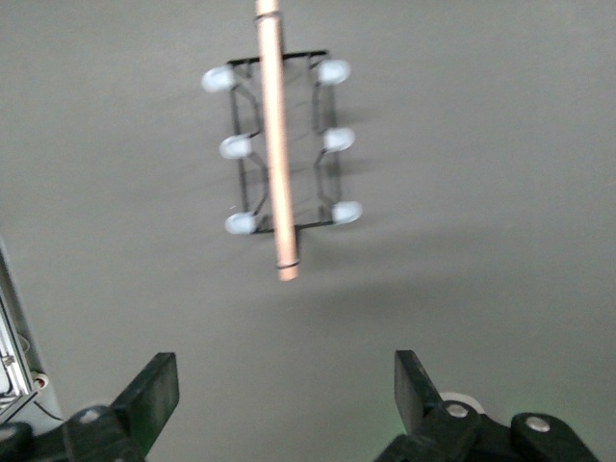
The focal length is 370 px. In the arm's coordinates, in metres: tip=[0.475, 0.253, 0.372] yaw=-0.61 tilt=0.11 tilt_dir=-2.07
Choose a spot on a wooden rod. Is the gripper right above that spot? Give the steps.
Wooden rod: pixel (268, 24)
Where the gripper would land: (297, 258)
Gap right in the image ≈ -0.021 m
Gap up in the image ≈ 0.206 m
Image right, in the arm's axes = (cos(yaw), sin(yaw)) = (cos(-0.61), sin(-0.61)) = (0.820, -0.573)
Image up, in the arm's axes = (-sin(yaw), cos(yaw)) = (0.573, 0.820)
Move = gap right × image right + gap up × image up = -0.021 × (0.820, -0.573) + 0.206 × (0.573, 0.820) = (0.101, 0.181) m
New position = tip + move = (0.475, 0.253) + (0.101, 0.181) = (0.576, 0.434) m
Distance to move = √(0.101² + 0.181²) = 0.207 m
Lined up (within 0.02 m)? 0.207 ≥ 0.02, so no
